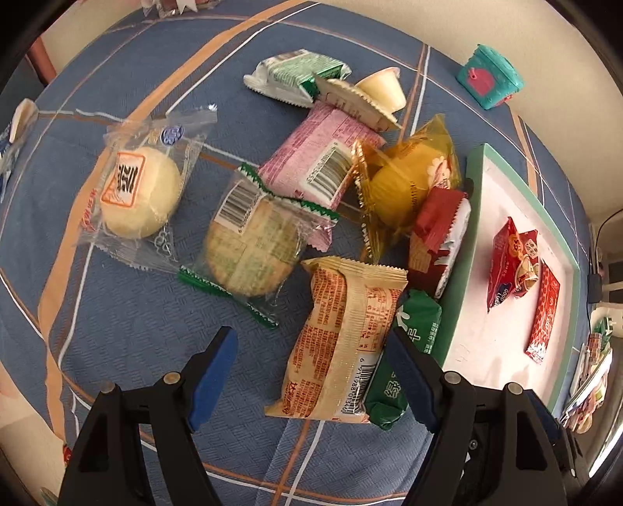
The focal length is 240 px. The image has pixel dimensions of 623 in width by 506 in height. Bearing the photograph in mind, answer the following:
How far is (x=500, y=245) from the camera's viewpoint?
17.2cm

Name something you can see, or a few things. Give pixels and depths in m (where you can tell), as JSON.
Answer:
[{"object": "pink packet", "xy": [312, 164]}, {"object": "green packet", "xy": [422, 323]}, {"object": "yellow-wrapped cake", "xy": [409, 183], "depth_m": 0.158}, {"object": "orange-printed cream packet", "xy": [343, 339]}]

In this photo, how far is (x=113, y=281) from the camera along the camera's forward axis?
0.150 metres

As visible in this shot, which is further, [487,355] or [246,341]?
[487,355]

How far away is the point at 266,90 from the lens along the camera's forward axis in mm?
188

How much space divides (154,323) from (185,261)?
0.055 metres

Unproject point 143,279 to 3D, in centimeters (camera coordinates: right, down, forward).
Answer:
(-13.3, 0.9, 15.6)

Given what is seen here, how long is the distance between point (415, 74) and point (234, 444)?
0.484 meters

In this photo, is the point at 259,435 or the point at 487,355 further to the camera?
the point at 487,355

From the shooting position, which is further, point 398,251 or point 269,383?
point 398,251

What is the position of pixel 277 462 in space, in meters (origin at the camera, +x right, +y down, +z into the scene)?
(-0.028, 0.165, 0.151)

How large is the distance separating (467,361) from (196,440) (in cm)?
26.2

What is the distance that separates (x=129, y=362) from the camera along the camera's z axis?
0.471 feet

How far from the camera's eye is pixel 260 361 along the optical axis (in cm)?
16.4

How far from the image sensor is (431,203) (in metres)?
0.153

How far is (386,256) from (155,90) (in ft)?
1.024

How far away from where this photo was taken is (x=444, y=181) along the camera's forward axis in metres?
0.161

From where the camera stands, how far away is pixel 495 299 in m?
0.172
